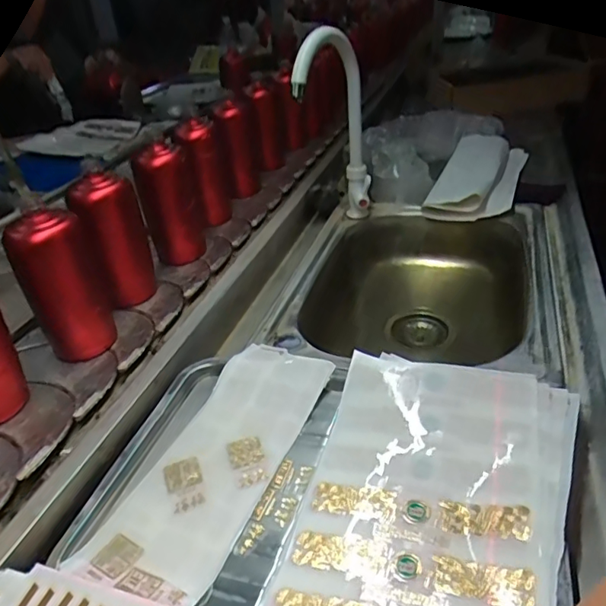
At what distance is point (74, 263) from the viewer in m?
0.589

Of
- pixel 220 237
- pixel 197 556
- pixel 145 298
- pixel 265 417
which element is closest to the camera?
pixel 197 556

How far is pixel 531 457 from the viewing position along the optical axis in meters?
0.452

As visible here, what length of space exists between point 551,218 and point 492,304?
184mm

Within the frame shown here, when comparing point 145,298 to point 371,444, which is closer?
point 371,444

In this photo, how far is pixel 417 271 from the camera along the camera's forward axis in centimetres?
89.9

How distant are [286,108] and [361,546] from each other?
0.901 m

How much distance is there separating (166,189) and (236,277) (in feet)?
0.531

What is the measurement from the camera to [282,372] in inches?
23.27

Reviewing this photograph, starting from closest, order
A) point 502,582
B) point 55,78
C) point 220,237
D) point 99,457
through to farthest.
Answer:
point 502,582 < point 99,457 < point 220,237 < point 55,78

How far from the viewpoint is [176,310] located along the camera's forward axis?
2.257ft

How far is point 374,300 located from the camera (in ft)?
3.126

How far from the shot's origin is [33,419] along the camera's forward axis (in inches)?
21.65

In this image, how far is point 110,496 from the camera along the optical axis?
483 mm

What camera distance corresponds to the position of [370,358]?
580mm

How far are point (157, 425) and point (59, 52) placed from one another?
4.996ft

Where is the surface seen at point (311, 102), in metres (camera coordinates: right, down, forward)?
(0.018, -0.417, 1.100)

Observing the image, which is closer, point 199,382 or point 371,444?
point 371,444

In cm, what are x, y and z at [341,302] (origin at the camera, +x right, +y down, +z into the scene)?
(7.5, -0.1, 103.2)

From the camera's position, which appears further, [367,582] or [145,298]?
[145,298]

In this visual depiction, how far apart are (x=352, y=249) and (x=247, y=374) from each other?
1.454ft

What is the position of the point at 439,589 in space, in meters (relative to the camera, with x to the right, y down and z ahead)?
(0.098, 0.206, 0.380)

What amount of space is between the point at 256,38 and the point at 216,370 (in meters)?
1.641
